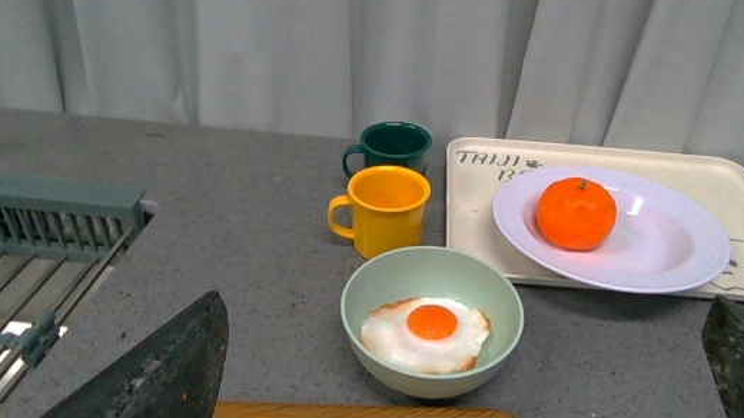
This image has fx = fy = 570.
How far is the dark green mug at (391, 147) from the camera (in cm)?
61.0
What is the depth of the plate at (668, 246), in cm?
53.9
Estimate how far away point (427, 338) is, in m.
0.434
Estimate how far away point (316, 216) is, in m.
0.609
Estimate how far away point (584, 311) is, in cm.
50.9
